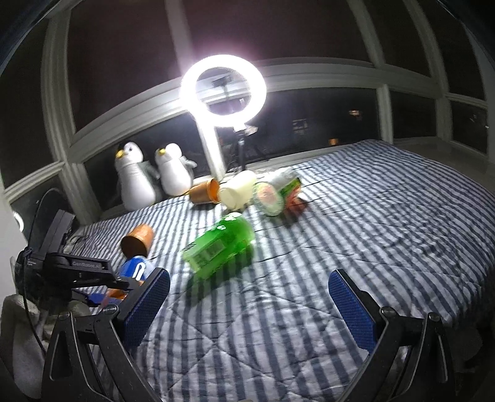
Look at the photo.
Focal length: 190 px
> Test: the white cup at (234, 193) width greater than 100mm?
Nope.
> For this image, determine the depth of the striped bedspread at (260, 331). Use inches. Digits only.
8.0
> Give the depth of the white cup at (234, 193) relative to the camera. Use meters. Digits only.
0.462
